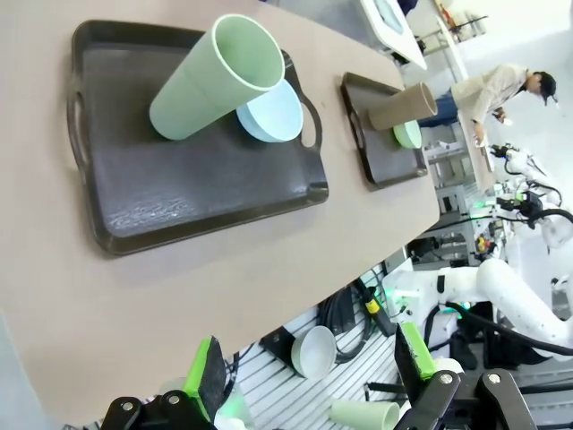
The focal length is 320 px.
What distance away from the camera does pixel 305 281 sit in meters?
0.518

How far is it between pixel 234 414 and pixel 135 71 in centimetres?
57.3

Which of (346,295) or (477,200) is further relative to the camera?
(477,200)

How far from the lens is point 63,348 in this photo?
0.828 ft

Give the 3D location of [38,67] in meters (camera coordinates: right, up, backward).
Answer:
(-0.280, 0.171, -0.260)

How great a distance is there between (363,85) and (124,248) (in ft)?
2.330

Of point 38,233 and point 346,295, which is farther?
point 346,295

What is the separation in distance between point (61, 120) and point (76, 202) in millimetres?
93

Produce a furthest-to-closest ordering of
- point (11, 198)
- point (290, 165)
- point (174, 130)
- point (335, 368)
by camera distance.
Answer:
point (335, 368) → point (290, 165) → point (174, 130) → point (11, 198)

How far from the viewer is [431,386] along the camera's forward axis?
84 mm

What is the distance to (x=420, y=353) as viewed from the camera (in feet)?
0.337

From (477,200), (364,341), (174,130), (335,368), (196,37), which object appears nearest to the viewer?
(174,130)

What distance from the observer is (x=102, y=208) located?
12.11 inches

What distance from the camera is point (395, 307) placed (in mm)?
965

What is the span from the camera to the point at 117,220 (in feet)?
1.044

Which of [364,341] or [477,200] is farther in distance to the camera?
[477,200]

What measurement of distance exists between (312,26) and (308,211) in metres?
0.459

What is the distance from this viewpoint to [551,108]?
3370 mm

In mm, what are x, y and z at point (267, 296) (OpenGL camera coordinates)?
(-27, -109, -455)

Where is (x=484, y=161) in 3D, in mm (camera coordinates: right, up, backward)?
(1684, 492, -2381)

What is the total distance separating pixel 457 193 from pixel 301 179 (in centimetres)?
222.0

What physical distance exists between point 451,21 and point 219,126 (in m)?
4.681

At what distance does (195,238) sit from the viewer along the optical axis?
15.27 inches
